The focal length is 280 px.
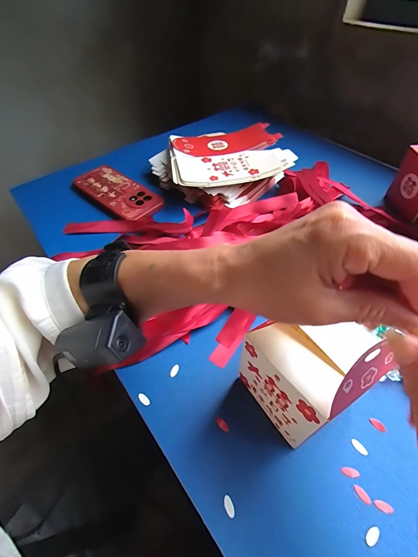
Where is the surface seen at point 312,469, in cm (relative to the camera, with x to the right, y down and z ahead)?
(8.7, 16.0, 23.4)

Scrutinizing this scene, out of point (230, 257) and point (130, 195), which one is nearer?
point (230, 257)

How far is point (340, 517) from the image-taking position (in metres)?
0.215

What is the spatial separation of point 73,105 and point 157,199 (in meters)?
0.495

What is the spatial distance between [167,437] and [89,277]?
154 mm

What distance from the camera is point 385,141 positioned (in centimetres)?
55.6

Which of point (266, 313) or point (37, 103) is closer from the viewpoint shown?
point (266, 313)

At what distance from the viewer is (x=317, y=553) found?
201mm

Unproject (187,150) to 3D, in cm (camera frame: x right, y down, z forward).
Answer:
(-3.6, -22.0, 48.2)

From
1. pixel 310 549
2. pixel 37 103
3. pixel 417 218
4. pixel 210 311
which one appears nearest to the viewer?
pixel 310 549

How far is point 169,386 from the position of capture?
0.907ft

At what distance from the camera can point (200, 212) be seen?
0.455 metres

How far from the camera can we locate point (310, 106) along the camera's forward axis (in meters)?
0.634

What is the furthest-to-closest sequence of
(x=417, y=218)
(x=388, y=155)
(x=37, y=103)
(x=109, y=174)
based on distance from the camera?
(x=37, y=103) > (x=388, y=155) > (x=109, y=174) > (x=417, y=218)

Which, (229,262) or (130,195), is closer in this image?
(229,262)

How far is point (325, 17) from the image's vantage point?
53.6 centimetres

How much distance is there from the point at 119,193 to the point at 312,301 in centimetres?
41.4

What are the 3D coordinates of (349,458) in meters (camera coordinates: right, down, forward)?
(0.121, 0.155, 0.241)

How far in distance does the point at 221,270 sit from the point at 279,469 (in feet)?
0.600

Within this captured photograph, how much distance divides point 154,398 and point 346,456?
0.578 ft

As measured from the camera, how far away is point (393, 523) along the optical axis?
0.699 feet

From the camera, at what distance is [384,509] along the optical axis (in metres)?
0.218

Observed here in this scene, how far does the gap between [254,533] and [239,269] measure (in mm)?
197
